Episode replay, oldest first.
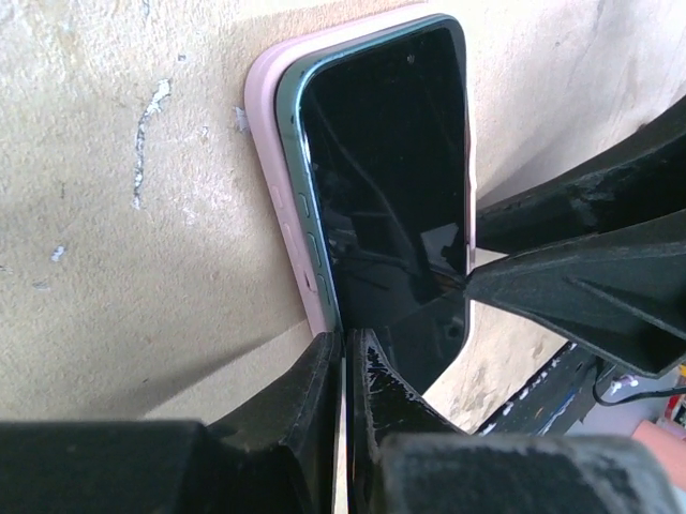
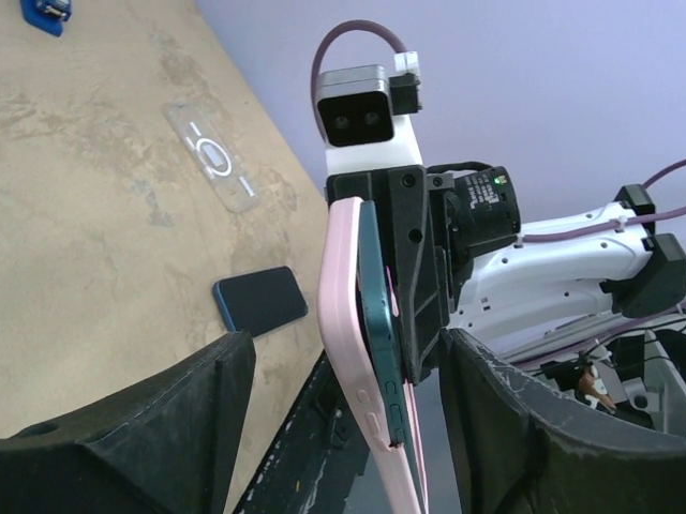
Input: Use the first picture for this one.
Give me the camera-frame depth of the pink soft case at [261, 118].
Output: ~115 mm
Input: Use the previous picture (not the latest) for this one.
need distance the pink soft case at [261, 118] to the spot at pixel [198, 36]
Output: ~22 mm
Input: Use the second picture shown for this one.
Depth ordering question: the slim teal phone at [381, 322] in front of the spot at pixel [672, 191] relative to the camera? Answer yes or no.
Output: yes
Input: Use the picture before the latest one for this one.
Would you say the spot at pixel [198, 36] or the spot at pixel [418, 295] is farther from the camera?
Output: the spot at pixel [418, 295]
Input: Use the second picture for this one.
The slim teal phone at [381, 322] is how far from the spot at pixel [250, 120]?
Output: ~645 mm
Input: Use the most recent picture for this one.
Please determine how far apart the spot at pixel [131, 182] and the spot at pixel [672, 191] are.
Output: ~746 mm
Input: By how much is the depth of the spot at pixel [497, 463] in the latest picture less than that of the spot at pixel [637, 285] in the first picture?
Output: 70 mm
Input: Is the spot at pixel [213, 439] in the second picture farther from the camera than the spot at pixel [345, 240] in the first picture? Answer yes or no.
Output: no
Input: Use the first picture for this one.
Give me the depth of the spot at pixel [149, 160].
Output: ~110 mm
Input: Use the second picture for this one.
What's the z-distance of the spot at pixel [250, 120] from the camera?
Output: ~719 mm
